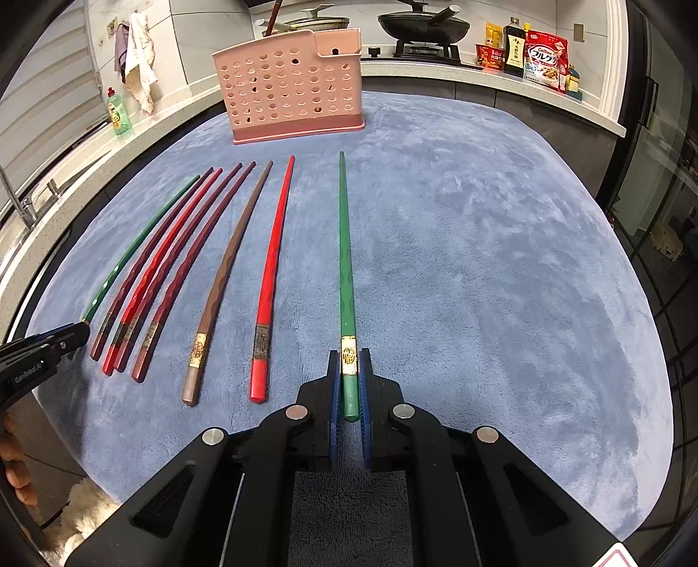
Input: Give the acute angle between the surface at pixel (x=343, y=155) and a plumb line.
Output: 90 degrees
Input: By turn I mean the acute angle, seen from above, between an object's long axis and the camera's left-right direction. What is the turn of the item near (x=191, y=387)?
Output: 81 degrees
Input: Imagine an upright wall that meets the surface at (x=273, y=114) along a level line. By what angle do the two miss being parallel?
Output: 2 degrees
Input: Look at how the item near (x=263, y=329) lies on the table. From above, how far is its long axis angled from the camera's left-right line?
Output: 90 degrees
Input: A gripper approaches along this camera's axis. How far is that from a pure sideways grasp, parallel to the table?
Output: 52 degrees
